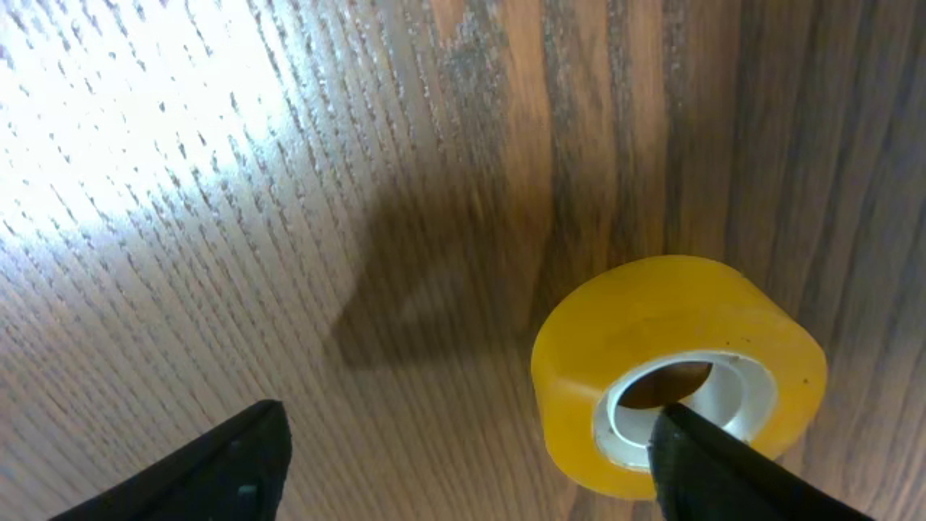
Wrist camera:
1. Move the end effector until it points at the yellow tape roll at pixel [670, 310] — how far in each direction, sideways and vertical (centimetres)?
right 3.8 / up 2.6
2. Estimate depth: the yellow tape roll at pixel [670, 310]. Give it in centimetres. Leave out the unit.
8.6
